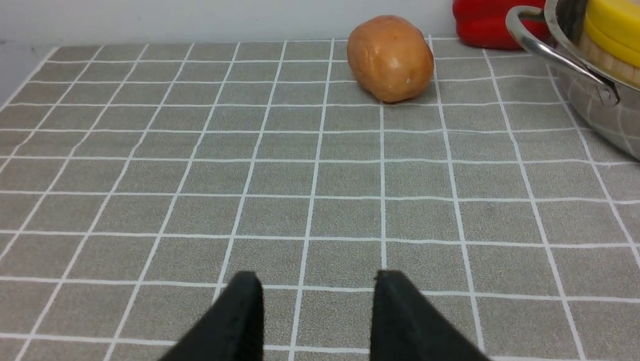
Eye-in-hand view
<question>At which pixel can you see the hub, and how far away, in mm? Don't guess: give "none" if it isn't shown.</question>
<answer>none</answer>
<question>checking depth order, the grey tablecloth near (x=216, y=189) or the point at (x=93, y=99) nearer the camera? Don't guess: give "none" if it isn't shown.</question>
<answer>grey tablecloth near (x=216, y=189)</answer>
